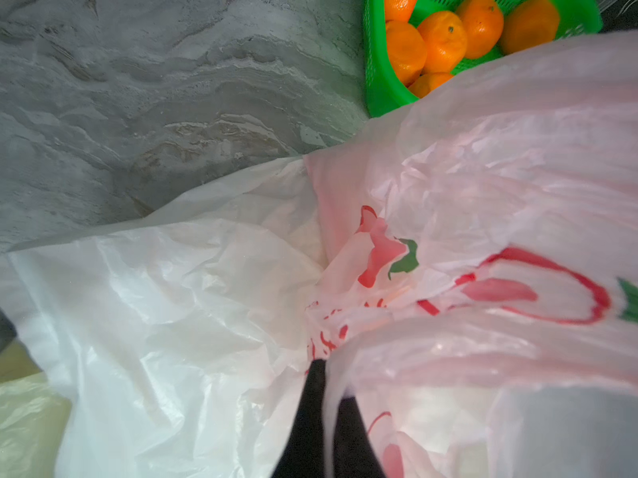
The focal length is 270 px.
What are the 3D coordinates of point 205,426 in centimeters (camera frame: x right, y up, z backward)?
(-5.7, -8.9, -14.4)

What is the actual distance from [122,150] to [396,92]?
0.272 metres

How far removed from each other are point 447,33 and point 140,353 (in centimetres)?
43.4

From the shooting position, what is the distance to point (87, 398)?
4.51 inches

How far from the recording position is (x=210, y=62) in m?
0.301

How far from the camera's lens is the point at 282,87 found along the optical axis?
12.58 inches

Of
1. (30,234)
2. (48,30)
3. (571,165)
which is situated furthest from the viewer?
(48,30)

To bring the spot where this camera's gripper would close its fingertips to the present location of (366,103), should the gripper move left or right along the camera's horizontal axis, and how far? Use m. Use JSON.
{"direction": "right", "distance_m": 0.059}

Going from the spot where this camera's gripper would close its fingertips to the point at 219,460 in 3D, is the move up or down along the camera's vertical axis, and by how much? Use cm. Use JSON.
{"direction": "down", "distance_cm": 6.2}

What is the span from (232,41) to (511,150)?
1.111 feet

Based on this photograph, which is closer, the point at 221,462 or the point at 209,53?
the point at 221,462

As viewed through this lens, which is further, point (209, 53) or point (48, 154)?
point (209, 53)

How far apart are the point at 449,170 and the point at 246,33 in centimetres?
33.5

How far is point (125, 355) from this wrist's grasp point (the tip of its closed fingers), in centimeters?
9.3

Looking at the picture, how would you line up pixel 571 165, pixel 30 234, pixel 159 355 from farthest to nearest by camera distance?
pixel 30 234 > pixel 159 355 > pixel 571 165

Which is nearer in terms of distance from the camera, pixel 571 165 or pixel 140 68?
pixel 571 165

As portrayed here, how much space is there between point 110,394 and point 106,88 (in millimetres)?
282

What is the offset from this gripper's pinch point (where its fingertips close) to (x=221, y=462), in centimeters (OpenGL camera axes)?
(-5.6, -6.4, -5.2)

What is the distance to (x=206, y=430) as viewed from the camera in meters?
0.144

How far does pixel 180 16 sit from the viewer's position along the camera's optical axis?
0.980 ft

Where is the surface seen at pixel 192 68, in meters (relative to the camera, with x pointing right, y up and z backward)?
(-0.138, 0.177, -0.295)

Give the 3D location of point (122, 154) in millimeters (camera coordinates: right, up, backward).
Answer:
(-191, 78, -268)

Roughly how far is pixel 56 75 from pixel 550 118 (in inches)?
15.27

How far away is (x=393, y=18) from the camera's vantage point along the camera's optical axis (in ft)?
1.039

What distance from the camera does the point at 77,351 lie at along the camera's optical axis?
0.363ft

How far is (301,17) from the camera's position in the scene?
1.111 ft

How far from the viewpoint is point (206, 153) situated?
0.288 m
